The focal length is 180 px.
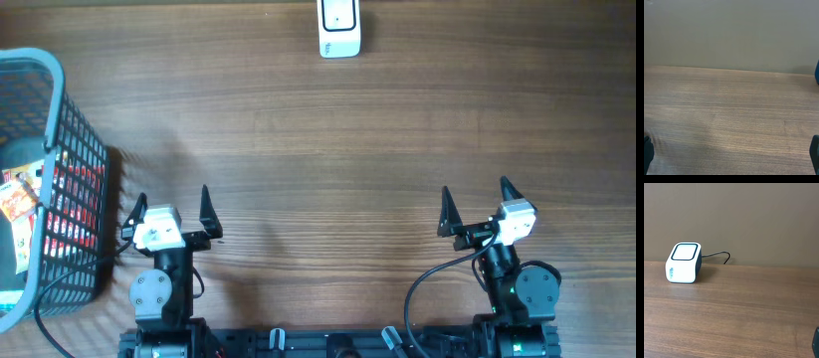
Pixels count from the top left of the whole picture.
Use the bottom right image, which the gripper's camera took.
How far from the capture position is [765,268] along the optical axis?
612mm

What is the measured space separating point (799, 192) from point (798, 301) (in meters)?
0.31

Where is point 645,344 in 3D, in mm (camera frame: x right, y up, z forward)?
(-156, -135, 324)

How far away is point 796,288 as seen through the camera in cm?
49.5

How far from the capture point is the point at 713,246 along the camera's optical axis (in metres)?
0.63

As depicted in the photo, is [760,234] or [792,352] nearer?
[792,352]

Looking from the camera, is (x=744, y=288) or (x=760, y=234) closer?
(x=744, y=288)

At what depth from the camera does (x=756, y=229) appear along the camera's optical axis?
0.58 meters

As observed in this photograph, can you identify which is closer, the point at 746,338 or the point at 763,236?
the point at 746,338

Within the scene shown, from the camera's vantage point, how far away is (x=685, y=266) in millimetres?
504

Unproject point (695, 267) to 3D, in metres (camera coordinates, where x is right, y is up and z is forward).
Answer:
(-0.103, 0.010, 0.510)

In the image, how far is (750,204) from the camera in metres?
0.55

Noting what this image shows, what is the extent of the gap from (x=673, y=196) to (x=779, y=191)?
33.3 cm

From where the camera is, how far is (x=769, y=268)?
1.993 ft

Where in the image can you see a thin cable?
(729, 255)

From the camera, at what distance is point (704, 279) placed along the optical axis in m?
0.55

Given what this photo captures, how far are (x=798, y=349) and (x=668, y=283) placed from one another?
381 mm

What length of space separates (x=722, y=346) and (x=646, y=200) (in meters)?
0.54
